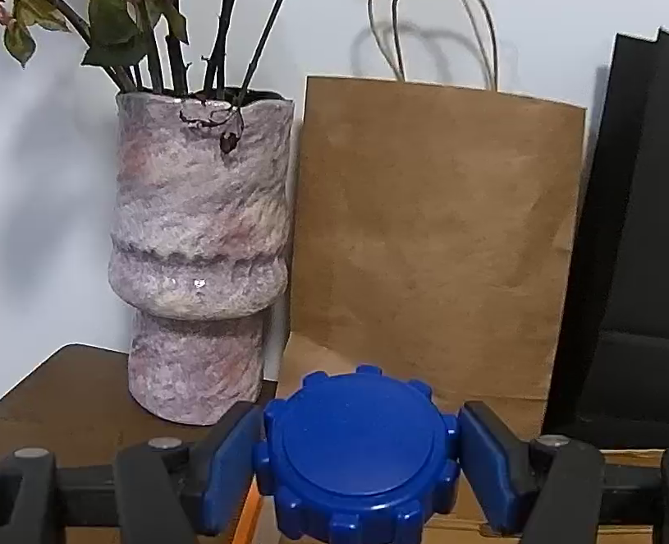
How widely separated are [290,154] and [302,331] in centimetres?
13.7

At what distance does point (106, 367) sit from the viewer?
51.2cm

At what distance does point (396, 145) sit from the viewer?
424mm

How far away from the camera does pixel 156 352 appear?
436 mm

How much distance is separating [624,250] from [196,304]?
0.281 m

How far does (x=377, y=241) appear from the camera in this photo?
43.8 centimetres

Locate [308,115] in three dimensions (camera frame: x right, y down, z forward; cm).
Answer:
(-2.0, -11.5, 44.2)

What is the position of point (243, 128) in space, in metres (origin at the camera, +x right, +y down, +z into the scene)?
(-0.057, -0.088, 0.370)

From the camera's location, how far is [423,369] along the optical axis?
1.452 ft

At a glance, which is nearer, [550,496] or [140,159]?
[550,496]

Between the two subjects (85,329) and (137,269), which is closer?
(137,269)

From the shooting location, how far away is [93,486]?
0.319ft

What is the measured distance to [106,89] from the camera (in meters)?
0.497

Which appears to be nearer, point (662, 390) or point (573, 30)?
point (662, 390)

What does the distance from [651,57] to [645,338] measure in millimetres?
186

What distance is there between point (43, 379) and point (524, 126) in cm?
43.2

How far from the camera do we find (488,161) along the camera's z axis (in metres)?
0.409
